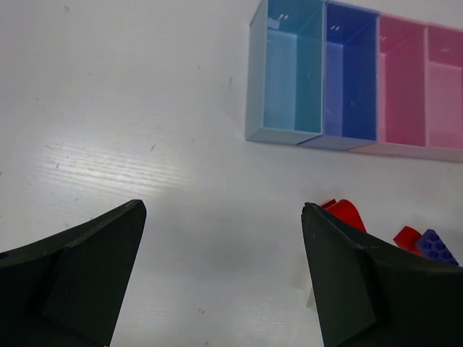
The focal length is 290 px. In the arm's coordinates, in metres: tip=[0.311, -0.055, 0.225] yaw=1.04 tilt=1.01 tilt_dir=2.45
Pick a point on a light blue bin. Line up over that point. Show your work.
Light blue bin: pixel (285, 77)
Going straight down, the gripper lands at: (184, 207)
Gap right in the image ≈ 0.133 m
Gap up in the image ≈ 0.180 m
Image right, in the arm's axes = (cos(yaw), sin(yaw)) = (cos(1.04), sin(1.04)) = (0.506, 0.862)
Image up, in the arm's axes = (-sin(yaw), cos(yaw)) = (-0.862, 0.506)
Move = gap right × image right + gap up × image up = 0.133 × (0.506, 0.862) + 0.180 × (-0.862, 0.506) = (-0.088, 0.206) m
Target = tip + move = (0.311, -0.055) + (-0.088, 0.206) = (0.223, 0.151) m
Distance to move = √((-0.088)² + 0.206²) = 0.224 m
Lined up before moving (within 0.02 m)? 0.224 ≥ 0.02, so no
